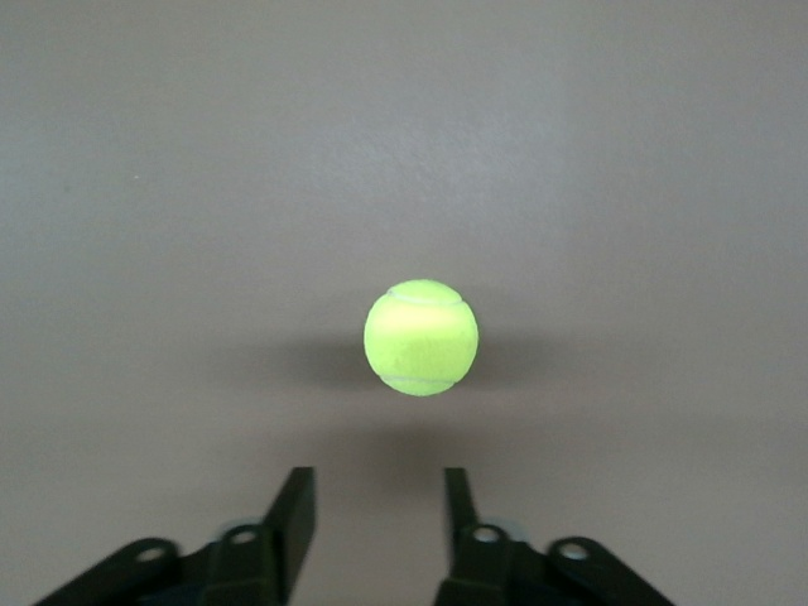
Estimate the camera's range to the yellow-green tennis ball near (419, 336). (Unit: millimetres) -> 262mm
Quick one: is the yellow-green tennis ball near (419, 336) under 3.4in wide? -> yep
